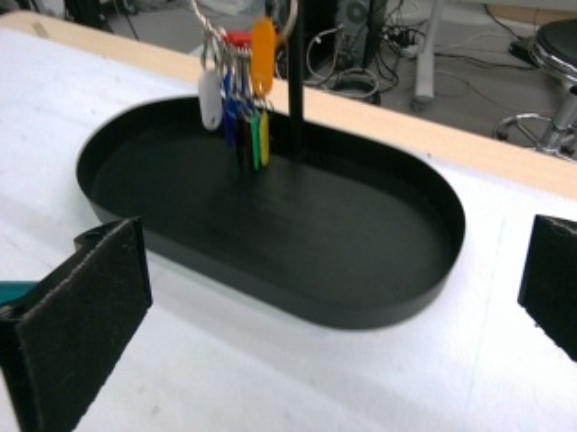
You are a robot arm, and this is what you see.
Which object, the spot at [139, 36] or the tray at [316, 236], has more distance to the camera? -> The spot at [139, 36]
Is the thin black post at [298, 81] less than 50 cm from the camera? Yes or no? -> Yes
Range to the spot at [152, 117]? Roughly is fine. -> About 36 cm
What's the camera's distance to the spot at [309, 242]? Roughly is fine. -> About 29 cm
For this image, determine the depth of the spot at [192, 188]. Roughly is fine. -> About 32 cm
